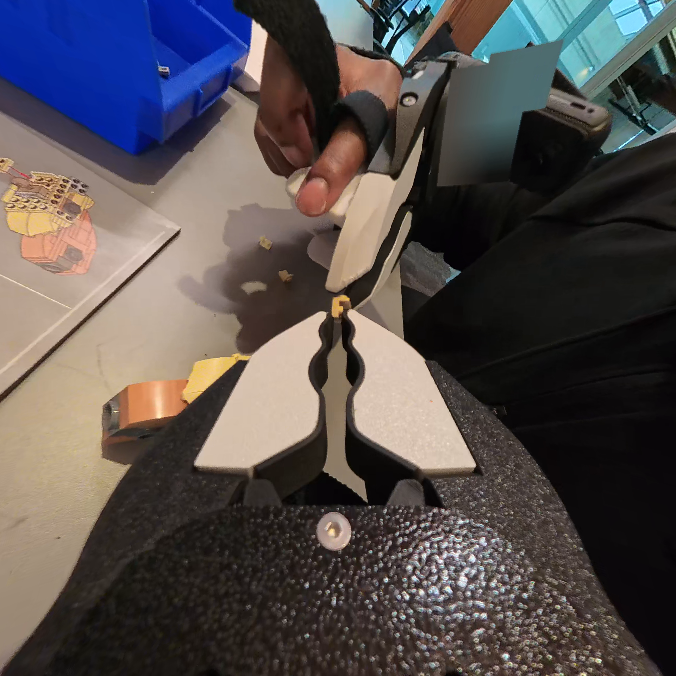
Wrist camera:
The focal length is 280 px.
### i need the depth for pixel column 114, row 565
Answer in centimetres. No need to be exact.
5 centimetres

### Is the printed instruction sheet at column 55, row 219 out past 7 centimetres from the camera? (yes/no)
yes

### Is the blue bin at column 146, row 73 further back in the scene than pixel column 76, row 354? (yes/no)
yes

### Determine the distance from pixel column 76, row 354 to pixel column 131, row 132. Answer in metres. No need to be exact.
0.17 metres

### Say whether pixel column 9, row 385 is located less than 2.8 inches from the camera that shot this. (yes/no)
no

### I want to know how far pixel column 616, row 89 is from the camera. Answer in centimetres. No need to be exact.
398 centimetres

